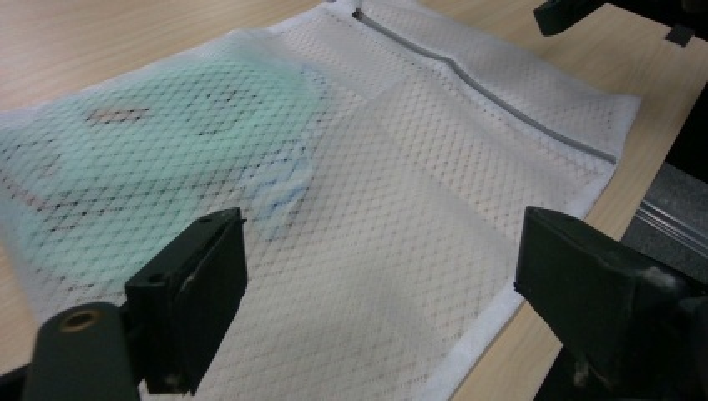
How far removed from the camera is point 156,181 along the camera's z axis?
0.618ft

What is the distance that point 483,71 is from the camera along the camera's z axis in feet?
1.008

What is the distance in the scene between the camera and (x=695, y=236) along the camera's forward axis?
911mm

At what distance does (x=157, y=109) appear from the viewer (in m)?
0.210

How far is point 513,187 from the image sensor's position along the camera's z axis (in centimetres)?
22.8

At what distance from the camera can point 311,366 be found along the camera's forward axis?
15.3 cm

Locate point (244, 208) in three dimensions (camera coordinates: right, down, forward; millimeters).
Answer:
(-58, 4, 194)

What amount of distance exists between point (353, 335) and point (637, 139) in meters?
0.271

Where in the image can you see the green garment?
[169, 159]

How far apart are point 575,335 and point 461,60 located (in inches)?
11.22

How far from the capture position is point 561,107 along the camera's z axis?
0.286 m

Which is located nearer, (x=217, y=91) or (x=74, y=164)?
(x=74, y=164)

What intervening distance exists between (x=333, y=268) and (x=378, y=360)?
4.8cm

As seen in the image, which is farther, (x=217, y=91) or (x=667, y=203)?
(x=667, y=203)

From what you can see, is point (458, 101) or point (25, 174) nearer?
point (25, 174)

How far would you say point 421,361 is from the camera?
0.520 feet

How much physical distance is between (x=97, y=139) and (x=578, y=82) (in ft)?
1.183

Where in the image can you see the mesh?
[401, 208]

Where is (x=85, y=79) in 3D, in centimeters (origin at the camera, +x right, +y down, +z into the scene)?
(-18.8, -8.5, 25.3)
